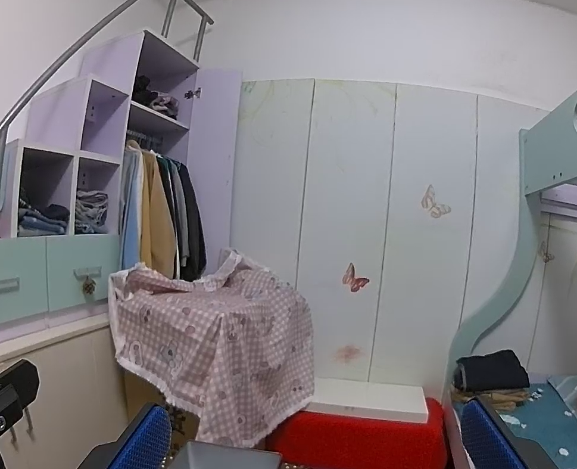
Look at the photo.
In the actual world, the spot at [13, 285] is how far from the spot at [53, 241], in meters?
about 0.206 meters
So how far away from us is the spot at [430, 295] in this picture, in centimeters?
about 160.2 centimeters
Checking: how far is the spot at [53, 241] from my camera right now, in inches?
about 40.3 inches
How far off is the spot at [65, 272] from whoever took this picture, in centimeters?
about 107.3 centimeters
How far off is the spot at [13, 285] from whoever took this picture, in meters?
about 0.864 meters
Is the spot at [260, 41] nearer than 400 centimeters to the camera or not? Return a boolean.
true
